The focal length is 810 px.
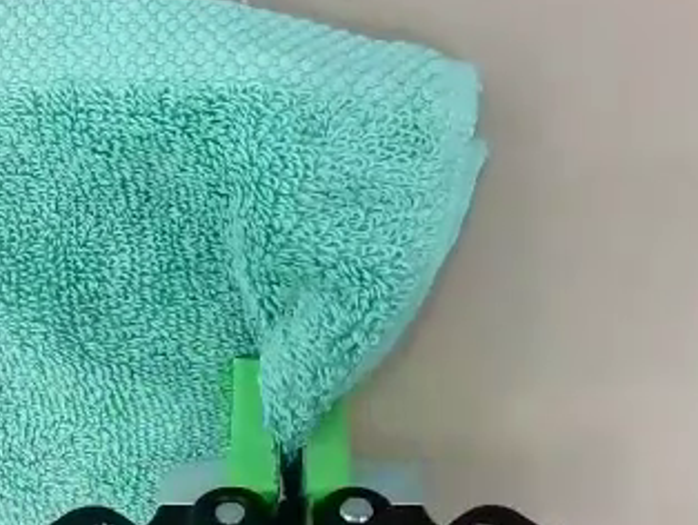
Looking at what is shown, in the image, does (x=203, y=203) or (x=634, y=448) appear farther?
(x=634, y=448)

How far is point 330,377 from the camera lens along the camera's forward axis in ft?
0.435

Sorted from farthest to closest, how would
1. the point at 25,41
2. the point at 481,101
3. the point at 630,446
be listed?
1. the point at 630,446
2. the point at 481,101
3. the point at 25,41

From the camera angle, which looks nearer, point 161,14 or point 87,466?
point 161,14

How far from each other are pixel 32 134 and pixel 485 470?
0.115 m

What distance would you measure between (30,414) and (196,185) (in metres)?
0.057

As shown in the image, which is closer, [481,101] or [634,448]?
[481,101]

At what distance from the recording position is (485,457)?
0.169 m

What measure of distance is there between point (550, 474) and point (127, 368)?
9.4cm

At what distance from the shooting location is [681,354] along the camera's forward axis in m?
0.163

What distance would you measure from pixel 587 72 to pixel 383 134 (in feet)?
0.143

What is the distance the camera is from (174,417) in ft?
0.477

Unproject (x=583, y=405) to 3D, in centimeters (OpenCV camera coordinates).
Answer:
(5.0, 3.1, 16.5)

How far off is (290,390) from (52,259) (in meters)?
0.047

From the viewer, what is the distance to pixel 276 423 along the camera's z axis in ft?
0.428

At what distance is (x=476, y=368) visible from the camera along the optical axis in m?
0.161

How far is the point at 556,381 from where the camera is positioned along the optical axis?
16.3cm

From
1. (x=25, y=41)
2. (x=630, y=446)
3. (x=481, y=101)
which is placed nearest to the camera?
(x=25, y=41)

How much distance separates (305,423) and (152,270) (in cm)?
3.7

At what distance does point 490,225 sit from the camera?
15.1cm

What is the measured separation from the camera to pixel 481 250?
152 millimetres

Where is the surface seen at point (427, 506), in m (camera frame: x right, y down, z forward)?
(0.018, 0.054, 0.172)

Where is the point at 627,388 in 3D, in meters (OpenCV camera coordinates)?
(0.060, 0.027, 0.165)
